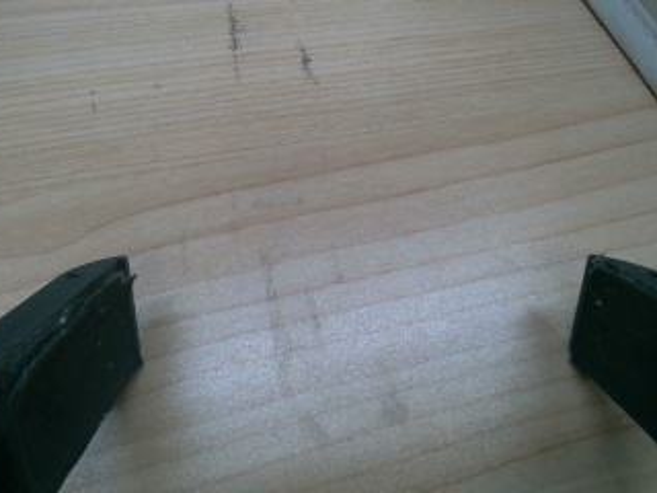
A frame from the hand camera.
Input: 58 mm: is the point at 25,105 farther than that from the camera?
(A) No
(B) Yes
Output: B
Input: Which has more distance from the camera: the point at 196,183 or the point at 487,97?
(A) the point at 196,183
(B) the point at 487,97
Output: B
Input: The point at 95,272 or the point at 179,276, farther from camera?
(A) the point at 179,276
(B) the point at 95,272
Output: A
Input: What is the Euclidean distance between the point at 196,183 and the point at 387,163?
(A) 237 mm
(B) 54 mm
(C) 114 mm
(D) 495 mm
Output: B
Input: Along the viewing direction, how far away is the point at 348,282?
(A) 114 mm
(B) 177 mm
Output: A
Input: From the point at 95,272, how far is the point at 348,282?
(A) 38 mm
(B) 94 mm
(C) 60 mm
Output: C
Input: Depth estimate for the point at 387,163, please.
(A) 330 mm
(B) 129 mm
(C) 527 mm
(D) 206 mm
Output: B
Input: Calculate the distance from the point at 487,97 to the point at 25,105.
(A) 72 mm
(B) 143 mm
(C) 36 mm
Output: B
